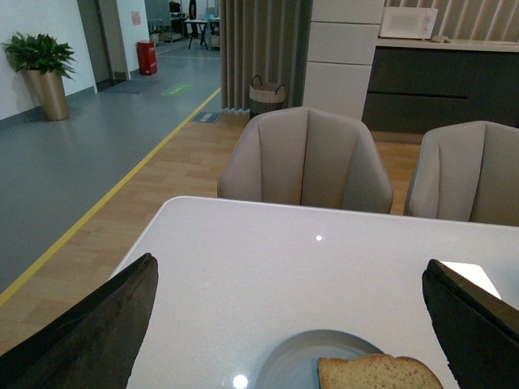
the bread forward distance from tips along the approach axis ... 15 cm
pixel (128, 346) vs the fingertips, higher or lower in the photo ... lower
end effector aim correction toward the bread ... 14 cm to the right, 31 cm down
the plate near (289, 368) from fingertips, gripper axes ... 3 cm to the right, 34 cm down, 18 cm forward
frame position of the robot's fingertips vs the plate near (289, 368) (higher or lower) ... higher
